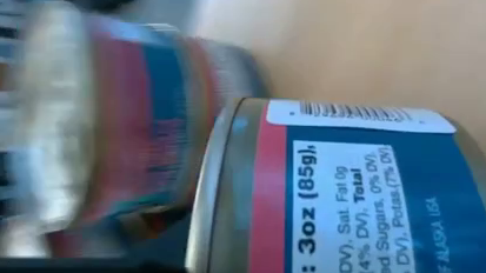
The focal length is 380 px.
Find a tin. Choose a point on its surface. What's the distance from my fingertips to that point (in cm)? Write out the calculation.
Where the fingertips would meet: at (328, 191), depth ≈ 11.0 cm
Tin: at (122, 92), depth ≈ 12.5 cm
Forward = object depth - fingertip depth = 12.5 - 11.0 = 1.5 cm
Right of the fingertips ≈ -6.6 cm
Down from the fingertips ≈ -3.0 cm
Straight-line distance = sqrt(forward^2 + right^2 + down^2) = sqrt(1.5^2 + (-6.6)^2 + (-3.0)^2) = 7.4 cm
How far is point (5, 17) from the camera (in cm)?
225.3
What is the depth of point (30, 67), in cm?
16.3
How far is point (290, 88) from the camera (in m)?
0.17
